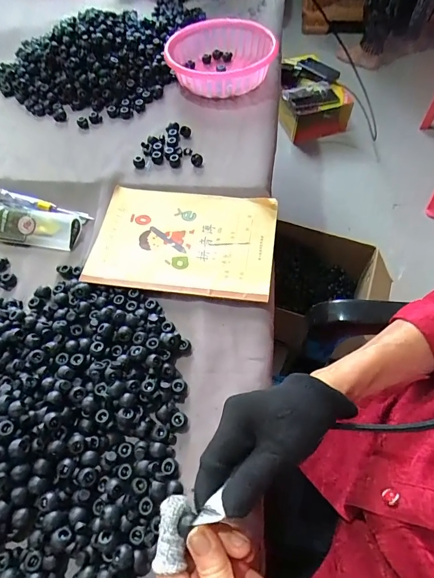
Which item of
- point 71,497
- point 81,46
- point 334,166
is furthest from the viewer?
point 334,166

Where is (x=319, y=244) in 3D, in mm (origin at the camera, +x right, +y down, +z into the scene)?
(250, -108, 909)

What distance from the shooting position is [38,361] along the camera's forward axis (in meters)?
0.350

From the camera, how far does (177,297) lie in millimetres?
409

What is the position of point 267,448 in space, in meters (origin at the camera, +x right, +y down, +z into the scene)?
(0.035, 0.111, 0.259)

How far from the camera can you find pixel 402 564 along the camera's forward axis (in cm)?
25.8

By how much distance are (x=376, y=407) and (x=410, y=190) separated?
124.9cm

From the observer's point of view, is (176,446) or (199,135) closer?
(176,446)

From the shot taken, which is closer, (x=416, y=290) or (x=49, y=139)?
(x=49, y=139)

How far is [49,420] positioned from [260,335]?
0.208m

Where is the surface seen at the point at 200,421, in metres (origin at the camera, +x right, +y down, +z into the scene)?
(-0.015, 0.121, 0.339)

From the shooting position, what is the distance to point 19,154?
54.4 centimetres

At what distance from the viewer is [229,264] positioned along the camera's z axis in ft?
1.371

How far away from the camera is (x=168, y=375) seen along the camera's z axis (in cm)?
35.4

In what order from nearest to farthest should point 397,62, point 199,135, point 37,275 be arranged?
point 37,275, point 199,135, point 397,62

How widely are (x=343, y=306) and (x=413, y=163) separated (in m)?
1.167

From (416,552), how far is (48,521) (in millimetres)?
266

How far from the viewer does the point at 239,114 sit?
1.812ft

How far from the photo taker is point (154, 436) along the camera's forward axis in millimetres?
323

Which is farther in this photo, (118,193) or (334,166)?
(334,166)

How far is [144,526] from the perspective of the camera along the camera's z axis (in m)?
0.288

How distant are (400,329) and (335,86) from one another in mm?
1263

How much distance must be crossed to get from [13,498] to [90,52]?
0.613m
